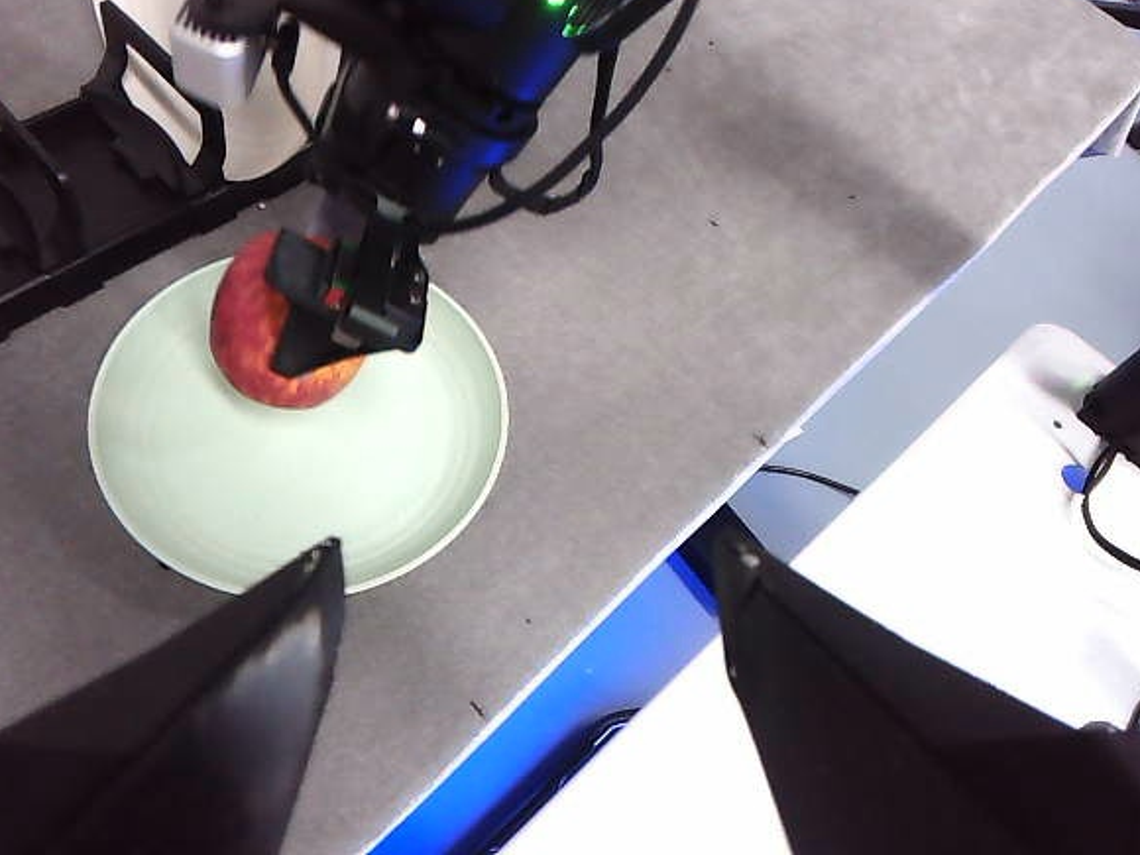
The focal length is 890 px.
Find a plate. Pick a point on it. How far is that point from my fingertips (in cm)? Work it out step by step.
Where the fingertips would meet: pixel (530, 564), depth ≈ 13.3 cm
Plate: pixel (401, 480), depth ≈ 45.0 cm
Ahead = object depth - fingertip depth = 45.0 - 13.3 = 31.7 cm
Right of the fingertips ≈ -6.5 cm
Down from the fingertips ≈ 2.2 cm
Total distance = √(ahead² + right² + down²) = √(31.7² + (-6.5)² + 2.2²) = 32.4 cm
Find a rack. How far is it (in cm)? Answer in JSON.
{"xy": [26, 205], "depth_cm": 47.3}
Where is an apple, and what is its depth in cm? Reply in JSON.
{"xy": [264, 335], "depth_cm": 40.8}
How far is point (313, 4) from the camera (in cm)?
27.9
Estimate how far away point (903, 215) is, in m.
0.622
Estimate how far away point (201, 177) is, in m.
0.499
